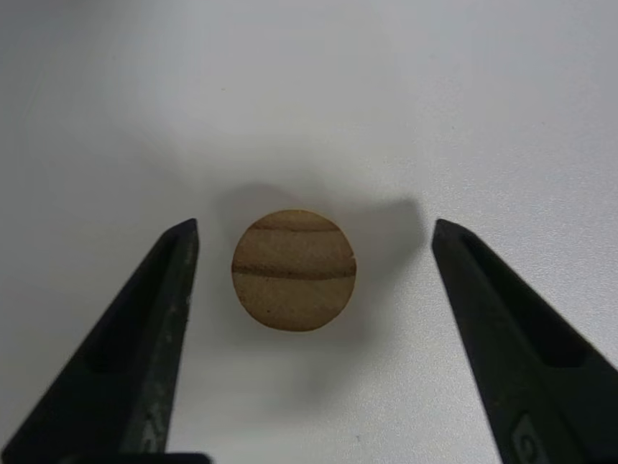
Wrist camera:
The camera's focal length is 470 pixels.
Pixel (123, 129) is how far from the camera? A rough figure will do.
It's 5 in away.
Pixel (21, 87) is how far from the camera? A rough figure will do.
It's 5 in away.
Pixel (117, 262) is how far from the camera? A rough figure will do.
It's 5 in away.
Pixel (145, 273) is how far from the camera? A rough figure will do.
It's 4 in away.
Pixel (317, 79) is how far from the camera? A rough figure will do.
It's 5 in away.
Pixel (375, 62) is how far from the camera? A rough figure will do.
It's 5 in away.
